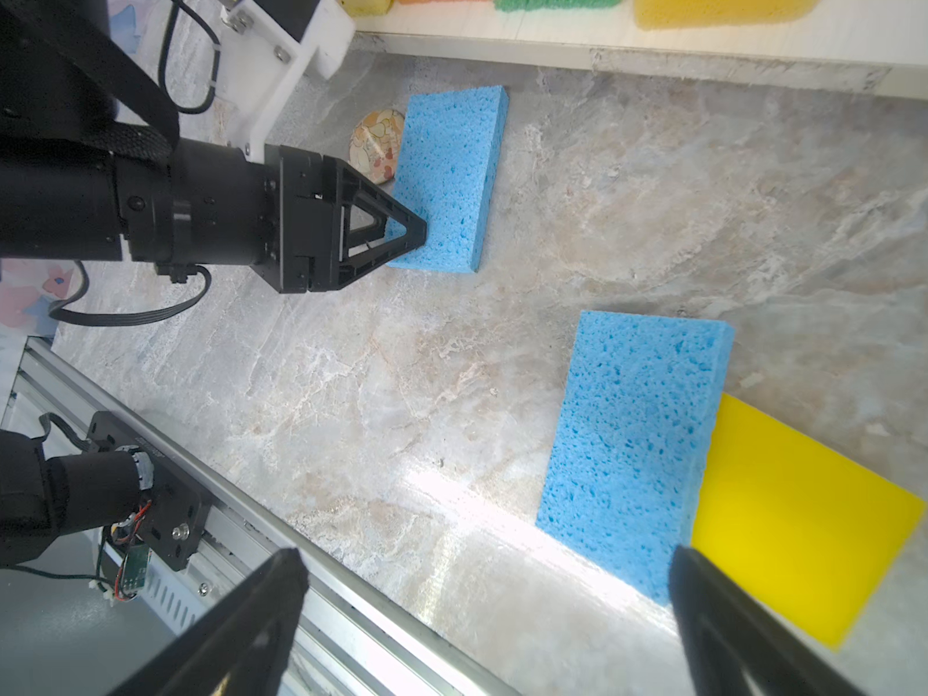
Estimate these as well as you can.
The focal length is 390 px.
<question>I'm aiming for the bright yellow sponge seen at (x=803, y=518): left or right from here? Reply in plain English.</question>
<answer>With the gripper as reference, the bright yellow sponge seen at (x=803, y=518) sits to the right.</answer>
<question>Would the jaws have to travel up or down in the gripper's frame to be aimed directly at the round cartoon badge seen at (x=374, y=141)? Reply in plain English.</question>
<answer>In the gripper's frame, the vertical direction toward the round cartoon badge seen at (x=374, y=141) is up.</answer>
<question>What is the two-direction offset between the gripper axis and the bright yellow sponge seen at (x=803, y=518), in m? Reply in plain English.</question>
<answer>Aligning the claw with the bright yellow sponge seen at (x=803, y=518) in the end effector's frame takes 0.141 m right and 0.051 m down.</answer>
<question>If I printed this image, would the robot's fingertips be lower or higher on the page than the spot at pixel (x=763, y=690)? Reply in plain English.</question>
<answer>The robot's fingertips are higher in the image.</answer>
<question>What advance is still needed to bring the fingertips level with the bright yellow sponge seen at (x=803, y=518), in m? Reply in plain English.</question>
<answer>The remaining forward travel before the fingers are even with the bright yellow sponge seen at (x=803, y=518) is 0.058 m.</answer>
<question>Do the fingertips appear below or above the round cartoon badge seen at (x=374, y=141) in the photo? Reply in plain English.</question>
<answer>In the photo, the fingertips are below the round cartoon badge seen at (x=374, y=141).</answer>
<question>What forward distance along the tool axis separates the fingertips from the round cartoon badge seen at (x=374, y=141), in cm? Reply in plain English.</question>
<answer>To be level with the round cartoon badge seen at (x=374, y=141), the gripper must still advance 28.8 cm.</answer>
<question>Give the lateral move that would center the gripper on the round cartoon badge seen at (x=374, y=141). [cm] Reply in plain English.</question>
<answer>To be in line with the round cartoon badge seen at (x=374, y=141), the fingertips should slide 8.5 cm left.</answer>
